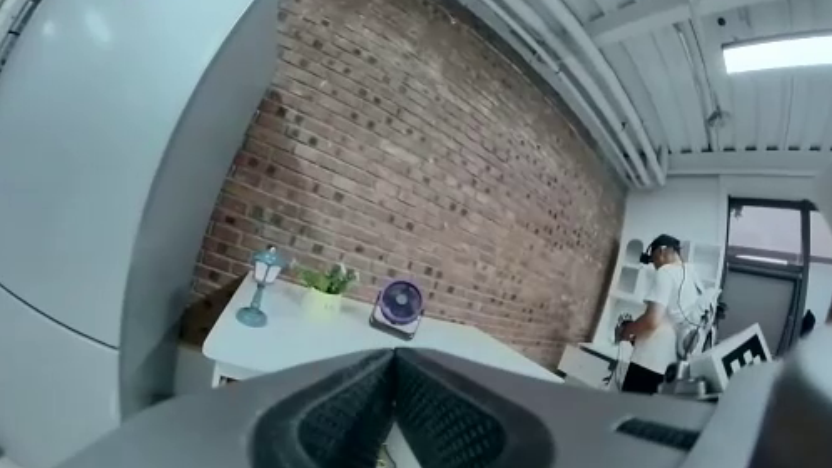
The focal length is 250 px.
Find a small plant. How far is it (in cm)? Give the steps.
Pixel: (339, 278)
Opposite edges: (299, 278), (356, 278)
Span in the image = 356 - 299 = 57 px
Real span: about 18.1 cm
Depth = focal length * real span / span in the image = 250 * 18.1 / 57 = 79.4 cm
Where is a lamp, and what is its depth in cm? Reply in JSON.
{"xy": [268, 263], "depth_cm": 51.8}
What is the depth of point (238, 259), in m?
0.880
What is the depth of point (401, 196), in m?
1.120
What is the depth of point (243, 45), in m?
0.410
